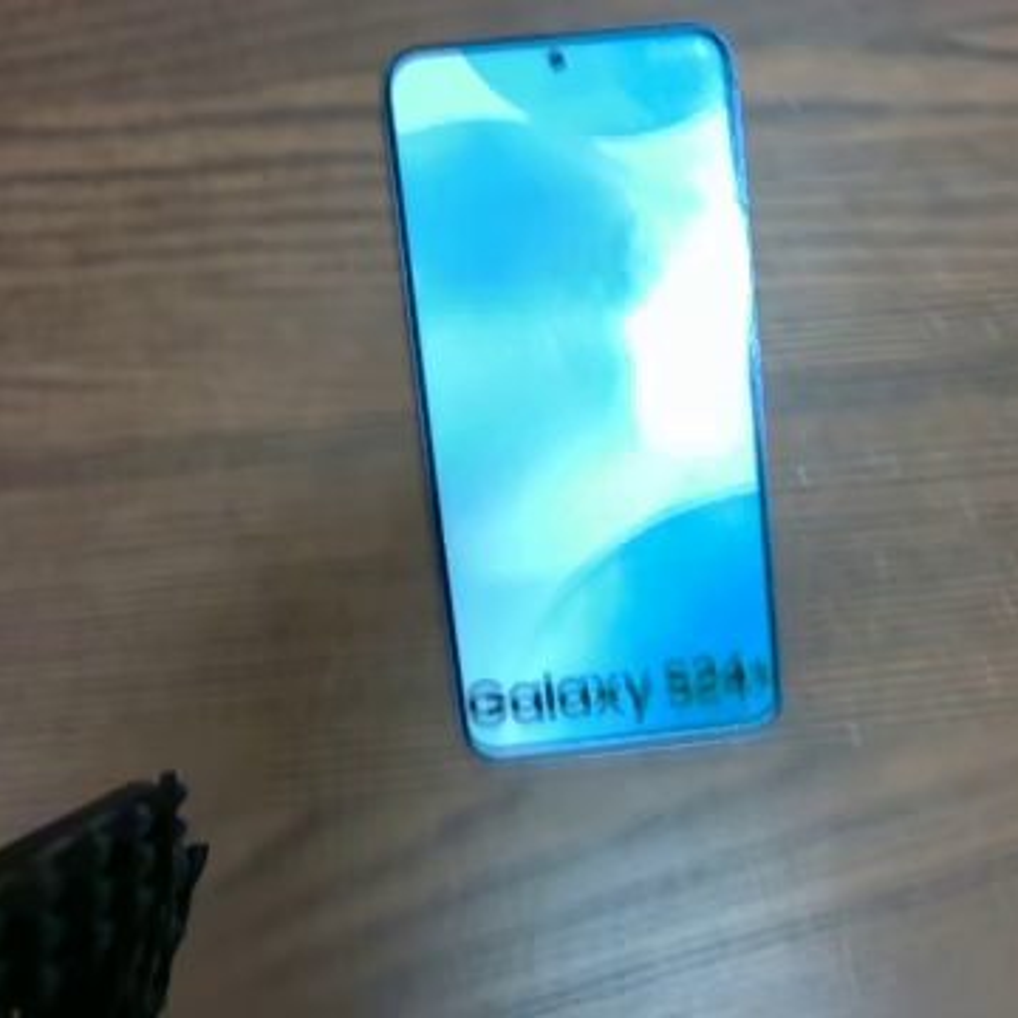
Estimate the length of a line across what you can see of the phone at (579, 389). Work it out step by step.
True size ≈ 7.5 cm
Endpoints: (420, 406), (758, 372)
Size in pixels = √((758 − 420)² + (406 − 372)²) = 340 px
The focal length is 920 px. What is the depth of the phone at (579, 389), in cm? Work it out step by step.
Distance = focal length × true size / size in pixels = 920 × 7.5 / 340 = 20.3 cm
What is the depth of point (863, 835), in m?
0.23
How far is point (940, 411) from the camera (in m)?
0.22
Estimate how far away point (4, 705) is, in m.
0.21
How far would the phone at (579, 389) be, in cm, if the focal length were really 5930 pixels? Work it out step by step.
Distance = focal length × true size / size in pixels = 5930 × 7.5 / 340 = 130.8 cm
